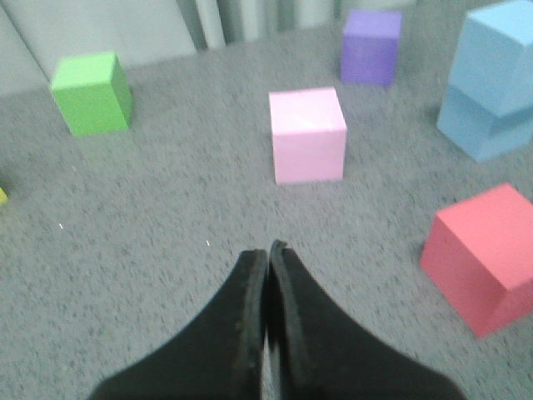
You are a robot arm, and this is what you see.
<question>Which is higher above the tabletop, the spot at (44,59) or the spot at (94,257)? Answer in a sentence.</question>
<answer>It's the spot at (44,59).</answer>
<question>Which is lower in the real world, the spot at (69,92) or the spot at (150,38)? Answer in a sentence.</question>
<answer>It's the spot at (150,38).</answer>
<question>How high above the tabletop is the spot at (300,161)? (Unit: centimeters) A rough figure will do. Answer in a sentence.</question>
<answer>Its height is 3 centimetres.</answer>
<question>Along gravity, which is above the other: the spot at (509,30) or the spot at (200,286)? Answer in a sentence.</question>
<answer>It's the spot at (509,30).</answer>
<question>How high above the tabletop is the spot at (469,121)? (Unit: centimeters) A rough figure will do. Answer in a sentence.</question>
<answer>Its height is 3 centimetres.</answer>
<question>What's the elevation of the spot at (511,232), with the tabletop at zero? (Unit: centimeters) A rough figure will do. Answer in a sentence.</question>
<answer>Its height is 6 centimetres.</answer>
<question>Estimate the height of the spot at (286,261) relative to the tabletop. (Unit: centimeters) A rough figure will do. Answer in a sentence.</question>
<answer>It's 18 centimetres up.</answer>
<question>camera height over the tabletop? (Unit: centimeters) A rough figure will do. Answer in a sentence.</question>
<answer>The camera is at 27 centimetres.</answer>
